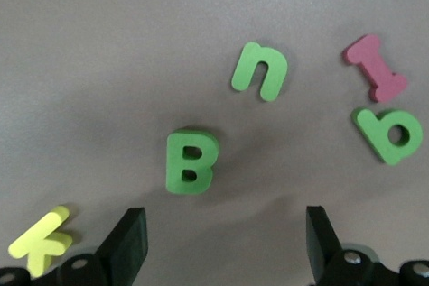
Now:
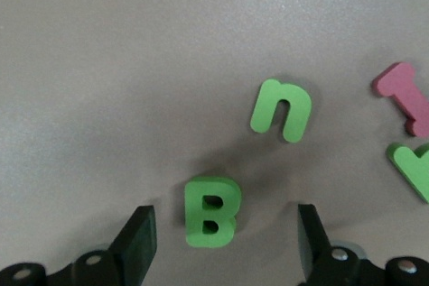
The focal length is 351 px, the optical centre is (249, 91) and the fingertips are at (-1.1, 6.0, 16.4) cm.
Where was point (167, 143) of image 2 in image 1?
[152, 98]
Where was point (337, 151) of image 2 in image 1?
[308, 111]
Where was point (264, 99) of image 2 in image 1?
[245, 60]
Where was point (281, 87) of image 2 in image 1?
[261, 50]
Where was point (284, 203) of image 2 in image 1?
[258, 157]
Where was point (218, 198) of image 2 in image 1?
[197, 149]
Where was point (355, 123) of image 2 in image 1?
[325, 87]
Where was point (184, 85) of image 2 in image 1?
[172, 44]
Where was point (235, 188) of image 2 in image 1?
[213, 140]
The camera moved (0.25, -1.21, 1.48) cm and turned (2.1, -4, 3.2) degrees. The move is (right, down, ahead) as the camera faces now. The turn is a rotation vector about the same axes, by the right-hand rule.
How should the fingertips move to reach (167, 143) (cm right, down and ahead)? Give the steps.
In image 1: (152, 98)
Lens distortion: small
Without the rotation = (152, 98) rotated by (-2.1, 4, -3.2) degrees = (179, 115)
Disparity in y = 115 − 143 = -28 px
Pixels from centre = 115 − 91 = 24 px
Depth = (focal length × move down − pixels from centre × move ahead) ÷ disparity = (351 × (-1.21) − 24 × 1.48) ÷ (-28) = (-424.71 − 35.52) ÷ (-28) = -460.23 ÷ (-28) = 16.4 cm
Right of the camera = (x − centre x) × depth ÷ focal length = (167 − 249) × 16.4 ÷ 351 = -3.8 cm
Down from the camera = (y − centre y) × depth ÷ focal length = (143 − 91) × 16.4 ÷ 351 = 2.4 cm
From the fingertips = (right, down, depth) − fingertips = (-3.8, 2.4, 16.4) − (-1.1, 6.0, 16.4) = (-2.7, -3.6, 0.0) cm
Between the fingers? no
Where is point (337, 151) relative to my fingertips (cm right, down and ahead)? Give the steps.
In image 1: (308, 111)
Lens distortion: small
Without the rotation = (308, 111) rotated by (-2.1, 4, -3.2) degrees = (335, 120)
Disparity in y = 120 − 151 = -31 px
Pixels from centre = 120 − 91 = 29 px
Depth = (focal length × move down − pixels from centre × move ahead) ÷ disparity = (351 × (-1.21) − 29 × 1.48) ÷ (-31) = (-424.71 − 42.92) ÷ (-31) = -467.63 ÷ (-31) = 15.1 cm
Right of the camera = (x − centre x) × depth ÷ focal length = (337 − 249) × 15.1 ÷ 351 = 3.8 cm
Down from the camera = (y − centre y) × depth ÷ focal length = (151 − 91) × 15.1 ÷ 351 = 2.6 cm
From the fingertips = (right, down, depth) − fingertips = (3.8, 2.6, 15.1) − (-1.1, 6.0, 16.4) = (4.9, -3.4, -1.3) cm
Between the fingers? no
